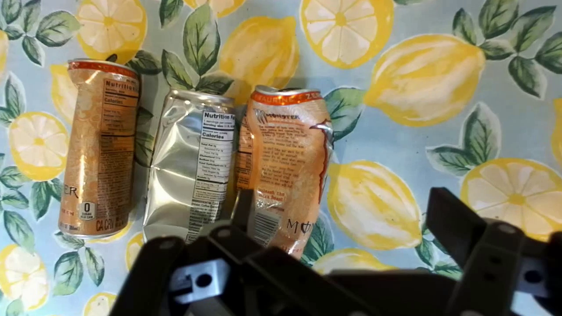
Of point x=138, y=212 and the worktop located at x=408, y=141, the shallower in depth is the worktop located at x=408, y=141.
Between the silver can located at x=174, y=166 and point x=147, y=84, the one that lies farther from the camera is point x=147, y=84.
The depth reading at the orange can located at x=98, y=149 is 27 cm.
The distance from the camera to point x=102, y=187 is 28 cm.
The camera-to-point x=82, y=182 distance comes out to 27 cm.
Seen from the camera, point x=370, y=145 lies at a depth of 28 cm.
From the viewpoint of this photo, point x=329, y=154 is 25 cm away.
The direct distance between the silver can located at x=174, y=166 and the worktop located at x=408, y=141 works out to 19 cm.
